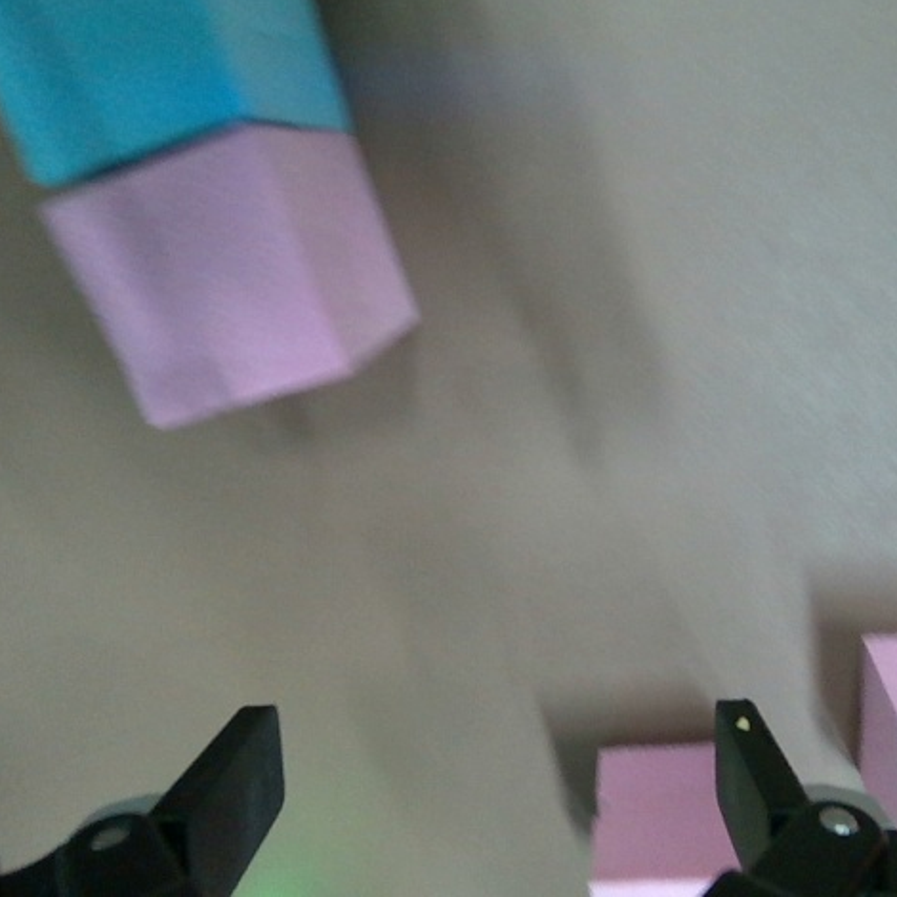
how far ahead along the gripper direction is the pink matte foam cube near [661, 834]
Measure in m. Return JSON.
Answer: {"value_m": 0.069}
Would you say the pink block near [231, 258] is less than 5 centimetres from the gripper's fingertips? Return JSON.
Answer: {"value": false}
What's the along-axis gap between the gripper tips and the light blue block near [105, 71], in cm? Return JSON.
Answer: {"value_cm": 1.7}
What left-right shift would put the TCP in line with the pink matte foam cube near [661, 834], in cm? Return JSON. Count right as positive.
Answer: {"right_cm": 4.9}
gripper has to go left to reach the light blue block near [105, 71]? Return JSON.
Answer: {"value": true}
